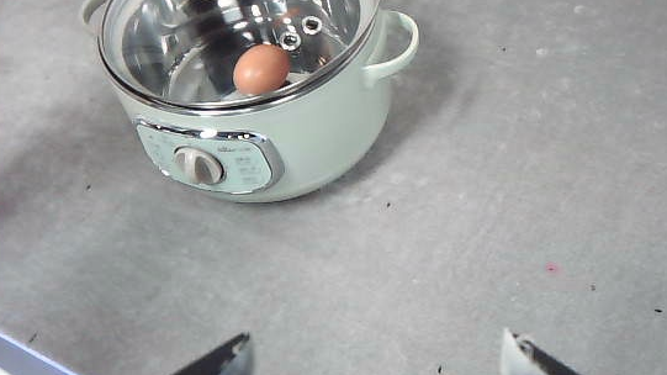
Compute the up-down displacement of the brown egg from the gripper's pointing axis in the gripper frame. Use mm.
37 up
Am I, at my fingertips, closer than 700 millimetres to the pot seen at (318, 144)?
Yes.
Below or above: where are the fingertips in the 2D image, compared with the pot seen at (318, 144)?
Below.
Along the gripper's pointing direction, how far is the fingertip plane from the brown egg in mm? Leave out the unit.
404
